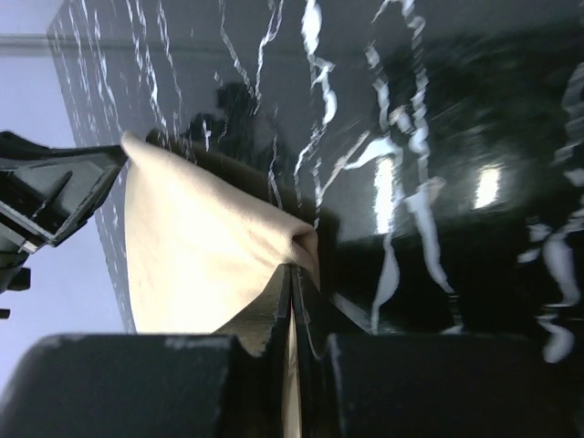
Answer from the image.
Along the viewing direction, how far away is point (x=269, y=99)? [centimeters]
14.4 cm.
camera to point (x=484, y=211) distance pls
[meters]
0.086 m.
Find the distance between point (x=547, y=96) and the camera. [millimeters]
70 mm.
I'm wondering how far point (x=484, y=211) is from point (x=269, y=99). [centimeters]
9.3 cm.
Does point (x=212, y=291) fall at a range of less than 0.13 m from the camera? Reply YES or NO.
NO.
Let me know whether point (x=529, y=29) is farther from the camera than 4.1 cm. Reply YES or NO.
YES.
